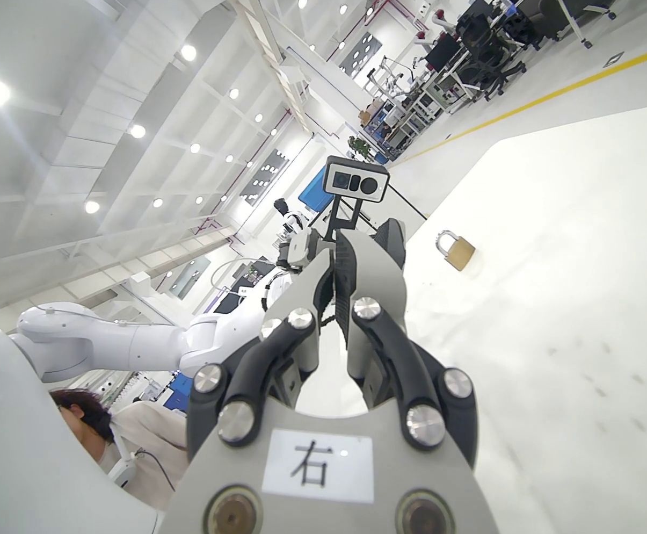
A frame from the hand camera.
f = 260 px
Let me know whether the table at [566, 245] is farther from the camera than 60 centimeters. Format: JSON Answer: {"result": false}
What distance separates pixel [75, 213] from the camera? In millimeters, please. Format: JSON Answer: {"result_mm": 3500}
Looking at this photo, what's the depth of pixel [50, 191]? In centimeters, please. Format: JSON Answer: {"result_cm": 295.6}
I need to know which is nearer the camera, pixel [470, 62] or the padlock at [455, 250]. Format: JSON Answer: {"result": "padlock at [455, 250]"}
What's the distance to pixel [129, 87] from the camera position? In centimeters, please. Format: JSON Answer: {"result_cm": 284.6}
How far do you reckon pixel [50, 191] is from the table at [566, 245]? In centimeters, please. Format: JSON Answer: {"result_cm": 471.6}
